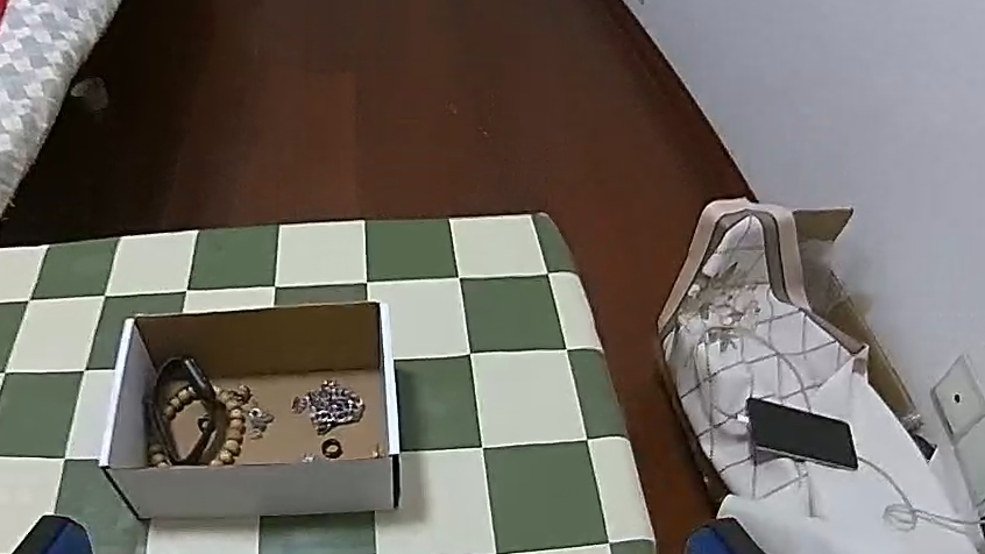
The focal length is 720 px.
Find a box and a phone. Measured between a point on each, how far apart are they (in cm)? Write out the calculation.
Box: pixel (277, 350), depth ~ 51.0 cm
Phone: pixel (801, 434), depth ~ 74.4 cm
Offset in the image plane ~ 58.0 cm
Depth offset = 74.4 - 51.0 = 23.4 cm
Total distance = sqrt(offset in the image plane**2 + depth offset**2) = sqrt(58.0**2 + 23.4**2) = 62.5 cm
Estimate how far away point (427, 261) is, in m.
0.60
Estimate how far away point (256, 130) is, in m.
1.49
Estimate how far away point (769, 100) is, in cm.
111.9
